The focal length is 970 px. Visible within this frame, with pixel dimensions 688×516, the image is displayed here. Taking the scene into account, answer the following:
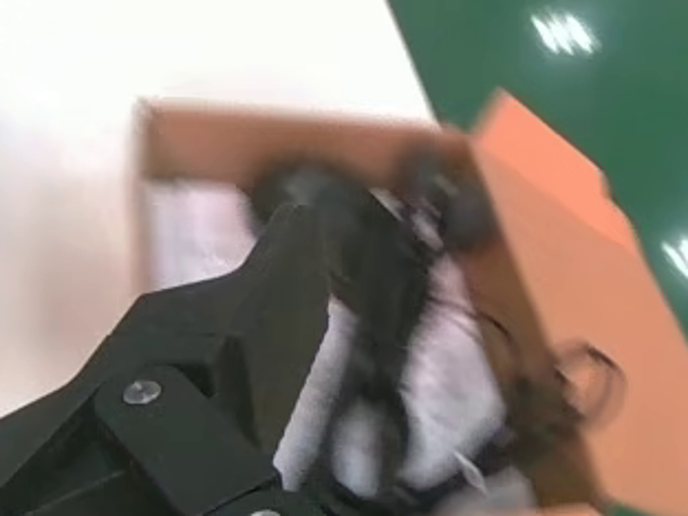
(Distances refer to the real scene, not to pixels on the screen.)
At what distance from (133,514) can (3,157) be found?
0.450 m

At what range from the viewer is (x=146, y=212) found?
0.491 metres

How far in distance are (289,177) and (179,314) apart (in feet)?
1.292

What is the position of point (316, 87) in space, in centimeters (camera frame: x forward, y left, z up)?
(60.5, 1.5, 10.5)

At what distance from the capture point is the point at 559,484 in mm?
454

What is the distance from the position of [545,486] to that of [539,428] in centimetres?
2.9

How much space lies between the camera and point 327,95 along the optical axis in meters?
0.601

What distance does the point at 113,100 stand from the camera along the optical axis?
0.566m

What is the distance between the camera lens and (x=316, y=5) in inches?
25.82

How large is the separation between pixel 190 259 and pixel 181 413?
0.402m

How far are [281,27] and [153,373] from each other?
1.794ft

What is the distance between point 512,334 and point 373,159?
12.2 centimetres

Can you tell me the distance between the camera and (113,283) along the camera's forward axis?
0.492 metres

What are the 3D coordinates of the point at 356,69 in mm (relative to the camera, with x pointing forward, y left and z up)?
(621, -9, 120)

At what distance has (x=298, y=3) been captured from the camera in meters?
0.653

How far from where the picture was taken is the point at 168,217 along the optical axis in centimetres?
51.2

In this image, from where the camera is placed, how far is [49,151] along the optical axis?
53.6cm

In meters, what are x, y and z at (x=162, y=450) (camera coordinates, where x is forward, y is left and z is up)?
(0.099, 0.016, -0.018)
